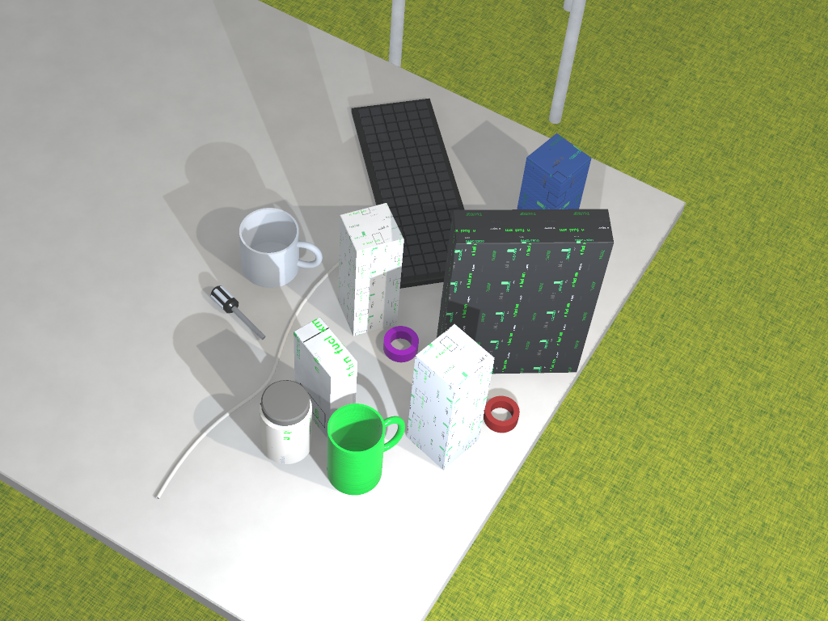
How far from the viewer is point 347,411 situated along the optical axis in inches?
70.92

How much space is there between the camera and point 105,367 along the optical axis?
1.936 metres

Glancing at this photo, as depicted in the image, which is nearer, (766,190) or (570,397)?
(570,397)

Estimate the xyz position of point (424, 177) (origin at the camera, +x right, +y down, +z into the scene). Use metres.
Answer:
(0.017, -0.207, 2.152)

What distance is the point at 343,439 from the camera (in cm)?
185.7

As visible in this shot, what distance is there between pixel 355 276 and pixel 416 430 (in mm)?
223

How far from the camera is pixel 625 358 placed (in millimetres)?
2825

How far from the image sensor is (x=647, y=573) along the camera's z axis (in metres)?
2.553

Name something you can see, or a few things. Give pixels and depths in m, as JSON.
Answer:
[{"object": "box", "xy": [324, 370], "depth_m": 1.761}]

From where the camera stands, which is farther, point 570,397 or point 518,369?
point 570,397

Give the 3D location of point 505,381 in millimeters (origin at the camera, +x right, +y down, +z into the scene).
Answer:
(130, 100, 1962)

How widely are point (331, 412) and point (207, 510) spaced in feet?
0.679

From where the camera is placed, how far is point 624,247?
2.112 m

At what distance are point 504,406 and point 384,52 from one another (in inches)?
61.44

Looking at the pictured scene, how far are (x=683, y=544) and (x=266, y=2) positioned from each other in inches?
65.38

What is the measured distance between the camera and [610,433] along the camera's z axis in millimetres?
2721

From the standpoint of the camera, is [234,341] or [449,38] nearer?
[234,341]

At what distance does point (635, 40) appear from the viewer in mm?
3359
